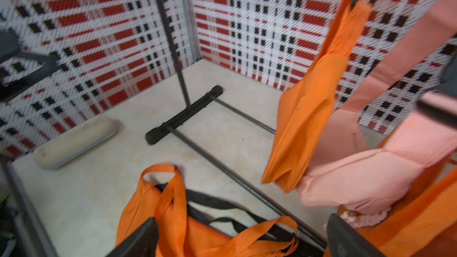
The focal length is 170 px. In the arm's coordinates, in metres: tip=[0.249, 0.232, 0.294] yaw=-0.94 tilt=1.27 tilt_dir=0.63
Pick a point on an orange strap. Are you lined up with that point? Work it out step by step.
Orange strap: at (257, 233)
Going straight down, the gripper lands: below the picture
Gap right in the picture: about 0.040 m
Gap up in the picture: about 0.076 m
Picture right, in the arm's axes = (cos(yaw), sin(yaw)) = (cos(-0.94), sin(-0.94)) = (0.590, -0.808)
Picture up, in the arm's axes = (-sin(yaw), cos(yaw)) = (0.808, 0.590)
Move = gap right * picture right + gap up * picture up = 0.040 * (0.590, -0.808) + 0.076 * (0.808, 0.590) = (0.085, 0.013) m
New position = tip + move = (0.249, 0.232) + (0.085, 0.013) = (0.334, 0.245) m
Length of the move = sqrt(0.085^2 + 0.013^2) = 0.086 m
Lined up (within 0.02 m)? 0.086 >= 0.02, so no
